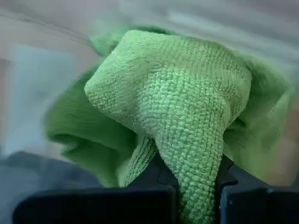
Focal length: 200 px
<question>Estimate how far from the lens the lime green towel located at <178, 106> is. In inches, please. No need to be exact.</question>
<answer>3 inches</answer>
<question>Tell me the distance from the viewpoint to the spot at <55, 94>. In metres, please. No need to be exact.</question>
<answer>0.22 metres</answer>
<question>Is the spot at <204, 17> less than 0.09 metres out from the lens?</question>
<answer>no</answer>
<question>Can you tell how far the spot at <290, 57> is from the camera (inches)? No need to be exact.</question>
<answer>8 inches</answer>
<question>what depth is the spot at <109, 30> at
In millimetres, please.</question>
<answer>206 millimetres</answer>
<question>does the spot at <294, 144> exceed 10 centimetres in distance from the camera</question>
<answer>yes</answer>
